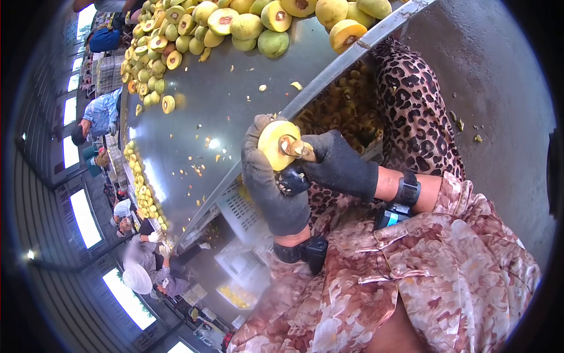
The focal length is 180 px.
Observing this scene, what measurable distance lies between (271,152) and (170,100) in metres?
0.485

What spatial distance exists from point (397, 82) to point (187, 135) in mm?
595

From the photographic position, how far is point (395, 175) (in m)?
0.223

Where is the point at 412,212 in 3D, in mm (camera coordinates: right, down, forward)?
(191, 59, 220)

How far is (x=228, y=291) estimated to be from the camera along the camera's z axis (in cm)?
139.5

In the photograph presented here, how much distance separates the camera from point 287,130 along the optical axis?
0.746 feet

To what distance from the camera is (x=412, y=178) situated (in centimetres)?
21.1

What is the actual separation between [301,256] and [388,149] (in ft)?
0.831

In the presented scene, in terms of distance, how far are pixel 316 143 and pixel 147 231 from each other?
66.24 inches

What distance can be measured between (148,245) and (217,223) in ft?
2.676

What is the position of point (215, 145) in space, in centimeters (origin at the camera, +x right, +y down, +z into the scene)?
(-20.0, -8.2, 47.9)

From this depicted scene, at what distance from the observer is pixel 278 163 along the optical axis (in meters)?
0.238

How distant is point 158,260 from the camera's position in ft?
3.966

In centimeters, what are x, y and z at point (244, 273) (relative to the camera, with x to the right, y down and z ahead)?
(-30.4, 71.5, 114.0)

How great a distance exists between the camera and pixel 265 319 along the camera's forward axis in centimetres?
16.4

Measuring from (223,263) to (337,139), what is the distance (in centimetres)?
122.7

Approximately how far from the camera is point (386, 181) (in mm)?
220

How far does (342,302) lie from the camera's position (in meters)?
0.124
